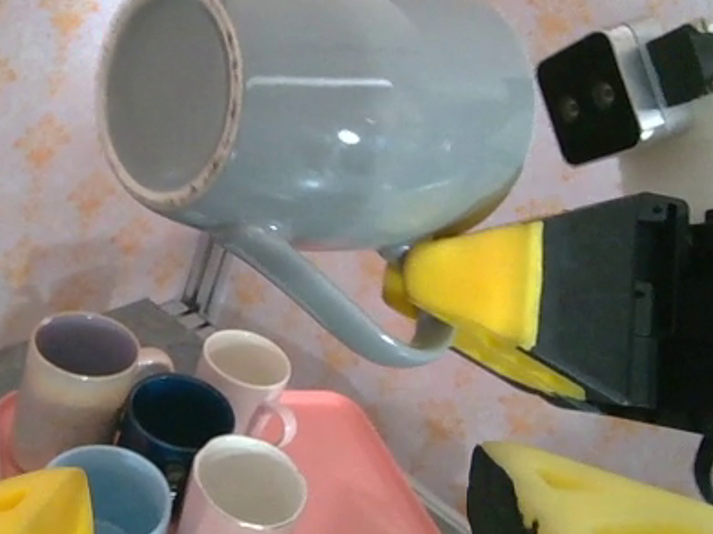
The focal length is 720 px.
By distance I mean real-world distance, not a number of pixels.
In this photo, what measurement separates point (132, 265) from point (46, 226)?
0.507 feet

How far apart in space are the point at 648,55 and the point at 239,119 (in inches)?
6.17

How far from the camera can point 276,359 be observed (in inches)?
26.13

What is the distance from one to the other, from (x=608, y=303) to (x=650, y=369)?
0.082 ft

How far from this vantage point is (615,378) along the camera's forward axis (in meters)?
0.208

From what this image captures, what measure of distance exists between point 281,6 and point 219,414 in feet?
1.644

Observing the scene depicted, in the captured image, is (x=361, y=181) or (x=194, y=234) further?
(x=194, y=234)

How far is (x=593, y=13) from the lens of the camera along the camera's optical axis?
648 millimetres

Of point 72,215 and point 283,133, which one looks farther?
point 72,215

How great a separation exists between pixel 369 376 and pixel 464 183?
66.8 cm

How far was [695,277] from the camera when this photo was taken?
222 millimetres

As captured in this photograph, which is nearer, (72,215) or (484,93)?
(484,93)

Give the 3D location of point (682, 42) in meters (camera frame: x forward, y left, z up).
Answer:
(0.230, -0.100, 0.070)

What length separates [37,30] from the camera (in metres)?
0.543

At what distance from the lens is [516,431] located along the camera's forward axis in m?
0.770

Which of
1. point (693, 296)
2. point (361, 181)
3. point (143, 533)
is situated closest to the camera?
point (361, 181)

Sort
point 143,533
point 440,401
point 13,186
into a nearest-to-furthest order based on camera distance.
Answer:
1. point 143,533
2. point 13,186
3. point 440,401

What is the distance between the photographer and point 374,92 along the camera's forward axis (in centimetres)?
16.0

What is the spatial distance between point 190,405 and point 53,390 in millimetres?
124

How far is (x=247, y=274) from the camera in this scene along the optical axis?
35.55 inches

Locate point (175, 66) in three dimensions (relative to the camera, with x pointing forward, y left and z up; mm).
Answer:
(152, 40, 44)

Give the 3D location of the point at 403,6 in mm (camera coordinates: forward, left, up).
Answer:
(174, -11, 64)

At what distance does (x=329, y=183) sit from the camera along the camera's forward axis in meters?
0.161
